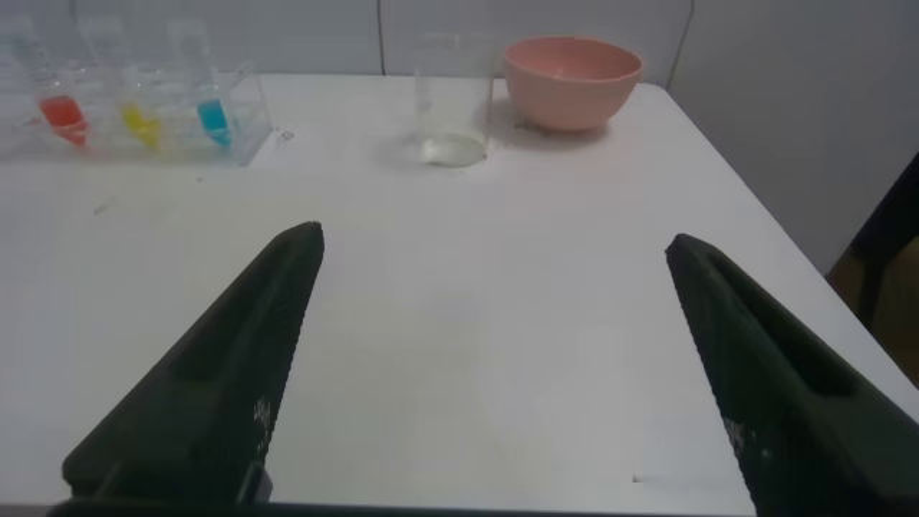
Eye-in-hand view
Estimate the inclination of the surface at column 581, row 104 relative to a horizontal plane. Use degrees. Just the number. 70
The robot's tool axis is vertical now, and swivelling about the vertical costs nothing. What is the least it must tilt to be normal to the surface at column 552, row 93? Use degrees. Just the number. 71
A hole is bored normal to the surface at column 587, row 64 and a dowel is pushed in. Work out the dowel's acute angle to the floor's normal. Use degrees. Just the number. 64
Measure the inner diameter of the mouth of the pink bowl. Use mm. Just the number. 142
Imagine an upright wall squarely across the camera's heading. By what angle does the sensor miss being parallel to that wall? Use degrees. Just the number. 41
